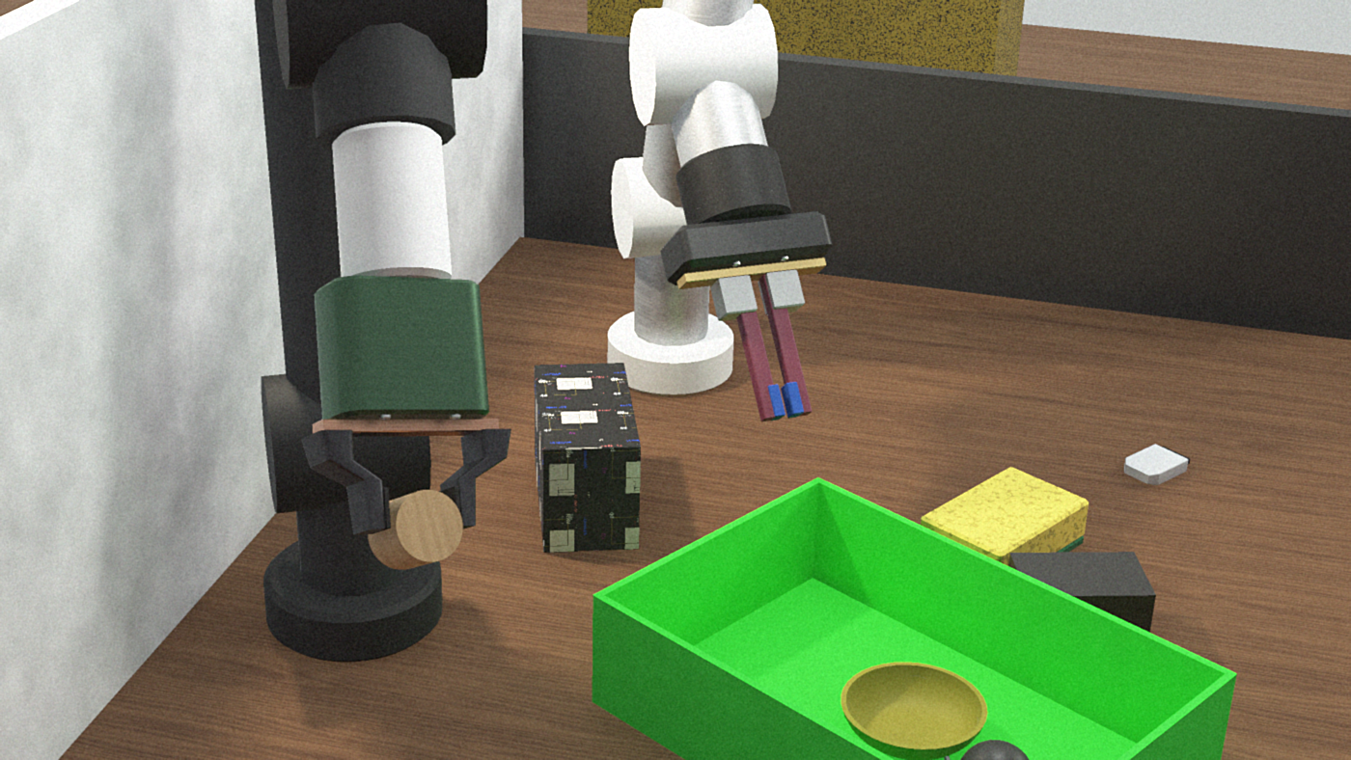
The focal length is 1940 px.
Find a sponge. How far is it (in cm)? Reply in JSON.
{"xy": [1012, 517], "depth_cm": 128.7}
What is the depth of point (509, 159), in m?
1.73
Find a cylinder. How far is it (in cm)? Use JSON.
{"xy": [418, 530], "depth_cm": 85.3}
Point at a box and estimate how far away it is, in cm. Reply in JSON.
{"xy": [586, 457], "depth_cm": 126.7}
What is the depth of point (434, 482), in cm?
137.7
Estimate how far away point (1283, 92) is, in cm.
512.2
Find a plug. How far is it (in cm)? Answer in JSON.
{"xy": [1155, 465], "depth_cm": 140.6}
